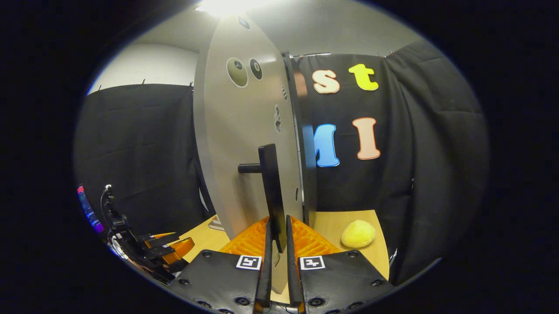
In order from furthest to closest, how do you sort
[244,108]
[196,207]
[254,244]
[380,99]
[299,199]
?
[196,207]
[380,99]
[299,199]
[244,108]
[254,244]

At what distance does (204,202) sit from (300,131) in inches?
39.37

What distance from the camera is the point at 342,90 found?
0.782 metres

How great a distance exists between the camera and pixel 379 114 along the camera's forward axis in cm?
73.4

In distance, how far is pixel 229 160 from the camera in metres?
0.115

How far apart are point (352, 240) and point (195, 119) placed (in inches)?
26.79

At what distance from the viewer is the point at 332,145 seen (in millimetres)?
828

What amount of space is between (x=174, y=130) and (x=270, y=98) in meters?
0.938

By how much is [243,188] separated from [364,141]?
90.1 centimetres

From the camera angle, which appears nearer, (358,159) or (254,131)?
(254,131)

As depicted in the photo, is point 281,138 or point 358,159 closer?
point 281,138

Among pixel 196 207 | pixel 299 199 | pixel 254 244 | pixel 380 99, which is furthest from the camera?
pixel 196 207

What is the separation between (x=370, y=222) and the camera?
23.77 inches

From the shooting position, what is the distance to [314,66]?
31.23 inches

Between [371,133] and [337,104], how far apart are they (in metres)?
0.317

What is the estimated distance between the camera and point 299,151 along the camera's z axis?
0.405 meters

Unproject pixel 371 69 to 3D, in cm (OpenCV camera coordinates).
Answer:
(71.2, -80.6, 68.4)

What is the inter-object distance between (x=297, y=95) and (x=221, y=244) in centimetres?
90.5

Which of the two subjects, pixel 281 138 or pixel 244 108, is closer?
pixel 244 108

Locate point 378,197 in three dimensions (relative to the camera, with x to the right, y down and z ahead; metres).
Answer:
(0.710, 0.307, 0.795)

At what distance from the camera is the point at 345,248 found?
468 mm

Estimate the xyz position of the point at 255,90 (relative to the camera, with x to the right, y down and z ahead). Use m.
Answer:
(-0.033, -0.105, 0.163)

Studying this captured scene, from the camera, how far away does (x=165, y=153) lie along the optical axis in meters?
0.730
